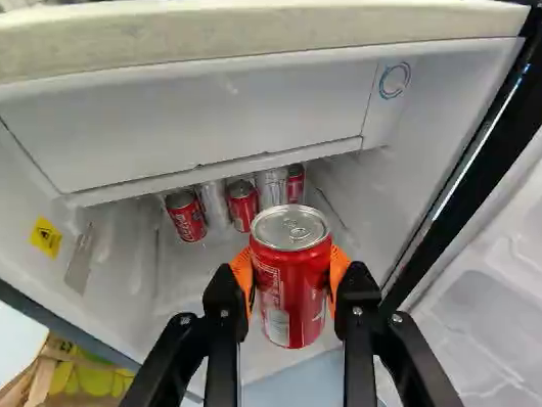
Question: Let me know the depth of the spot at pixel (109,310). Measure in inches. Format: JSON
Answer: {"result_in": 11.1}

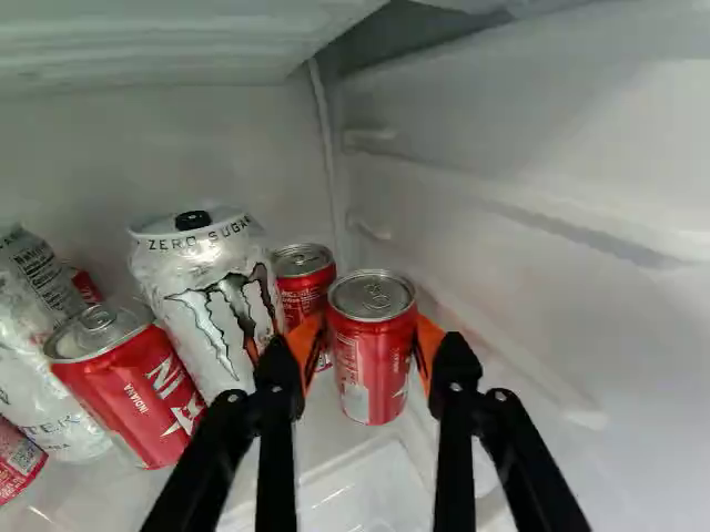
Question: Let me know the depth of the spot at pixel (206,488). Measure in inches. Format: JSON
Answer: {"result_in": 3.5}

